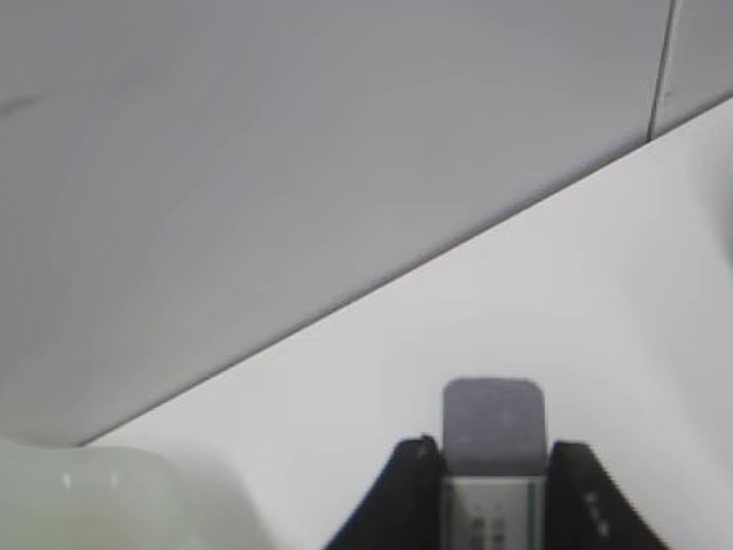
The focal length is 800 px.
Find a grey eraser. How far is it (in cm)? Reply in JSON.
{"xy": [494, 437], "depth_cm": 11.5}
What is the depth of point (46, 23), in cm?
20.7
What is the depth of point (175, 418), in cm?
34.5
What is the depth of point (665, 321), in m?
0.35
